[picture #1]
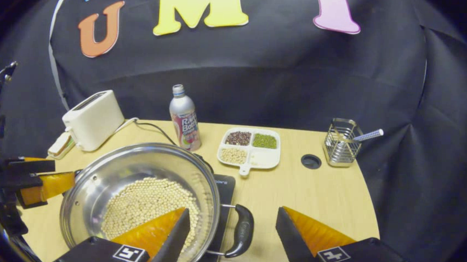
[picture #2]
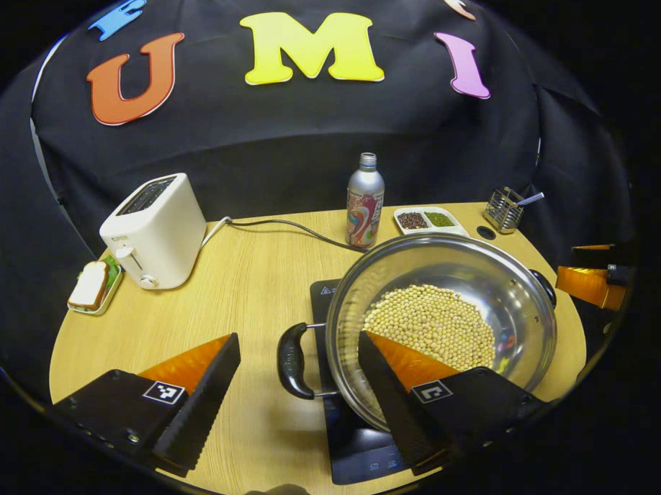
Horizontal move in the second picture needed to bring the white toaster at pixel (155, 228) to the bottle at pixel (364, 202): right.
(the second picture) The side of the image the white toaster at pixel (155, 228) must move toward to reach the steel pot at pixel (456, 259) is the right.
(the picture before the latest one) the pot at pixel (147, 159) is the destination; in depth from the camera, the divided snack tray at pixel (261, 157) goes closer
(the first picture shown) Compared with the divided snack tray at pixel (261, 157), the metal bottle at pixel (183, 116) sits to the left in the photo.
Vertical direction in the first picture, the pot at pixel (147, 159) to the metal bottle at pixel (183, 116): up.
